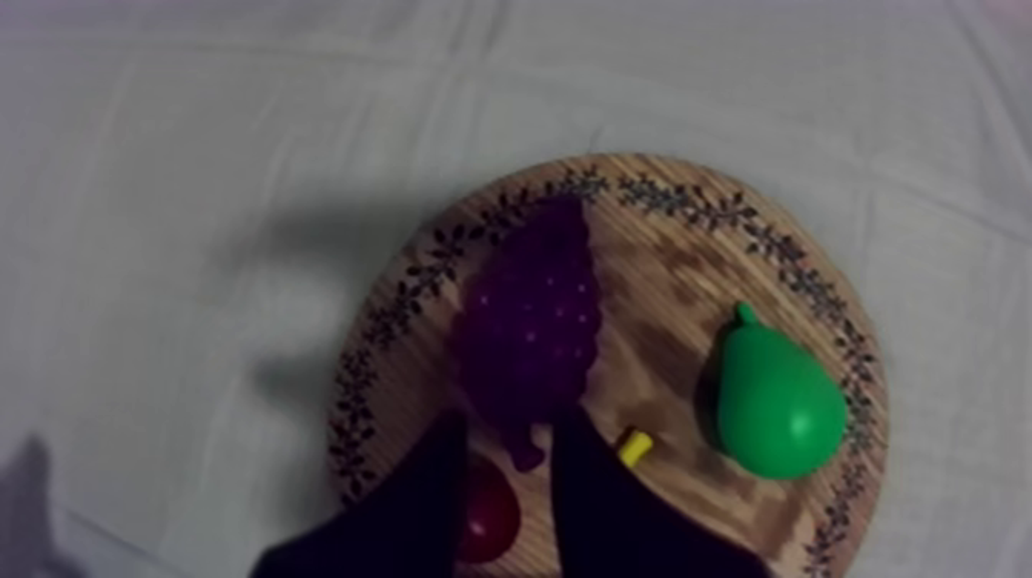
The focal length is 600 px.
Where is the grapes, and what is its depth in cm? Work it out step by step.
Location: (535, 315)
Endpoints: (479, 415), (589, 235)
Apparent size = sqrt((589 - 479)^2 + (415 - 235)^2) = 211 px
True size: about 9.6 cm
Depth = focal length * true size / apparent size = 600 * 9.6 / 211 = 27.3 cm
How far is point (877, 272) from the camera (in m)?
0.308
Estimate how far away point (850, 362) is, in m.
0.300
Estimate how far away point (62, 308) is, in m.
0.310
